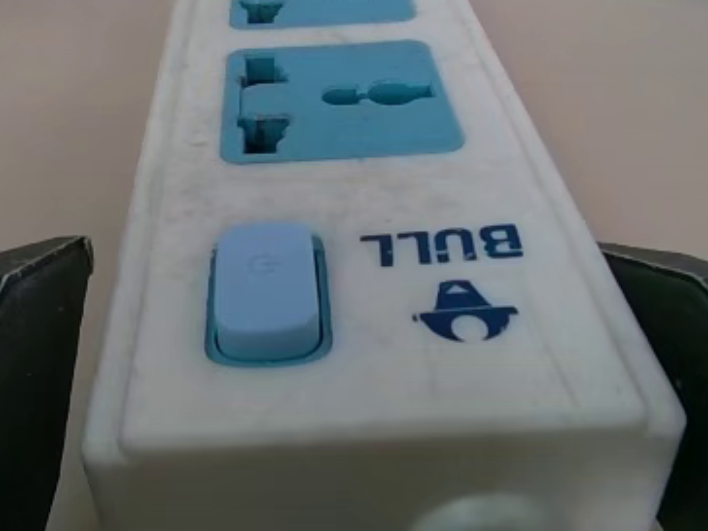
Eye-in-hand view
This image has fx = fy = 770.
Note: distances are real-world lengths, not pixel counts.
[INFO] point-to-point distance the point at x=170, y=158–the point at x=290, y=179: 1.7 cm
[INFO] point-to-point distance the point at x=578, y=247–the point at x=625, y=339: 1.3 cm
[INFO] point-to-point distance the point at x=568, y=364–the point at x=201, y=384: 3.4 cm
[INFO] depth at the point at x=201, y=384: 7.2 cm
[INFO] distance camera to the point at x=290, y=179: 9.5 cm
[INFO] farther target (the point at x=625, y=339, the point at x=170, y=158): The point at x=170, y=158
